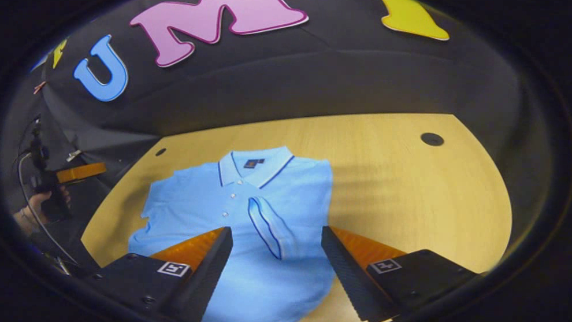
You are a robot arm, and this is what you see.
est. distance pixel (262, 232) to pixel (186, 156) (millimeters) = 419
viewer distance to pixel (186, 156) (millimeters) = 537
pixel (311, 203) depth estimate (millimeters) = 302
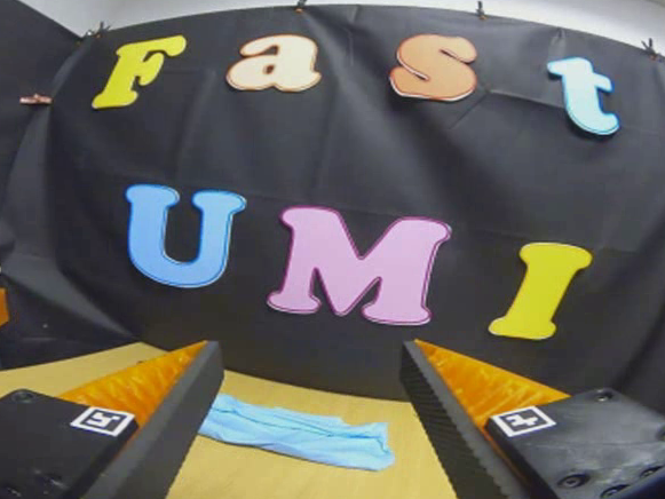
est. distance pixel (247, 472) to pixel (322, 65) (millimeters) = 1058
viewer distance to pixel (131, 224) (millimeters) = 811
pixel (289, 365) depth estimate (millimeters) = 910
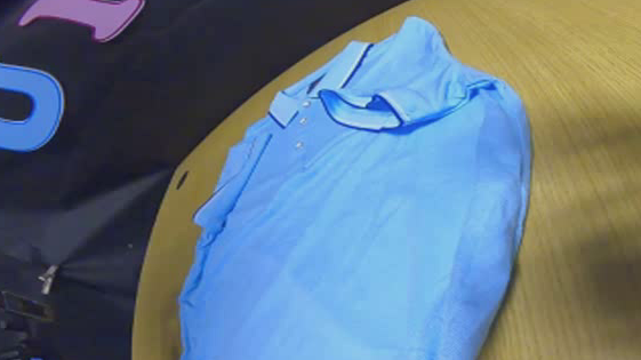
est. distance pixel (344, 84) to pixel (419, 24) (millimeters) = 116
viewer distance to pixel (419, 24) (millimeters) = 373
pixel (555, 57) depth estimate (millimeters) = 211
